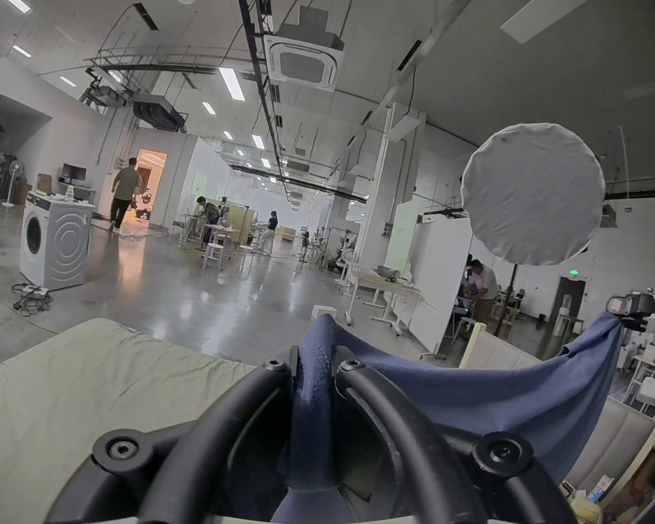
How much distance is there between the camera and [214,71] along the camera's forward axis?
356.8 centimetres

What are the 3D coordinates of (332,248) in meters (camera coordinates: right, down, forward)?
(0.159, -0.400, 7.765)

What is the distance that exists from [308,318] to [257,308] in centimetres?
71.0

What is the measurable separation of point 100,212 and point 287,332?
666.2 centimetres

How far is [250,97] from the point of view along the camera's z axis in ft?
19.348

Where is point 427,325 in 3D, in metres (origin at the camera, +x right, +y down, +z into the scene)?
(1.345, 0.872, 3.195)

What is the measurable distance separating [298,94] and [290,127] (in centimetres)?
175.7

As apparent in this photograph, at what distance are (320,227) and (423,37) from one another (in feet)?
19.334

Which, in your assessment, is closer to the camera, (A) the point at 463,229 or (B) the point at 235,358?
(B) the point at 235,358

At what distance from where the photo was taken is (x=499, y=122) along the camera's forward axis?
15.822 feet

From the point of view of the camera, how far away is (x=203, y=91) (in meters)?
5.992

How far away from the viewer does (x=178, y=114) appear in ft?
18.045

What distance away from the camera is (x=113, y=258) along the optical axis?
301.7 cm

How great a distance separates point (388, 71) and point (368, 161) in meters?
3.041

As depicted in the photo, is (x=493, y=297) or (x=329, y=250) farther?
(x=329, y=250)

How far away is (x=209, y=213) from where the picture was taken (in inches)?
236.90

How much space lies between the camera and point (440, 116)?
5.710 m

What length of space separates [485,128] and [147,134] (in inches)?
382.83

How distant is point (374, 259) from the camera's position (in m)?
6.280

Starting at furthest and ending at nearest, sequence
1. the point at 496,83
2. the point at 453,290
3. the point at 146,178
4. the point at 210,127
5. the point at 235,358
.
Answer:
the point at 210,127 > the point at 146,178 > the point at 496,83 > the point at 453,290 > the point at 235,358

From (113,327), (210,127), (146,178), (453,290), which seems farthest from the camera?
(210,127)

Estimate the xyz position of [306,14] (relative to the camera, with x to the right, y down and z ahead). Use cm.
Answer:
(-31.9, -466.1, 324.2)

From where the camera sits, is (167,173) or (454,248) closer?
(454,248)
